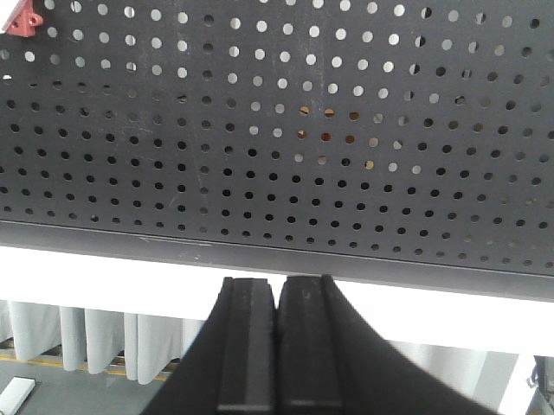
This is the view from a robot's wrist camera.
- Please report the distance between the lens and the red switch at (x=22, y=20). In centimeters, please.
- roughly 25.5 cm
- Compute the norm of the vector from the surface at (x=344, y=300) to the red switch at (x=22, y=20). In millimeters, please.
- roughly 261 mm
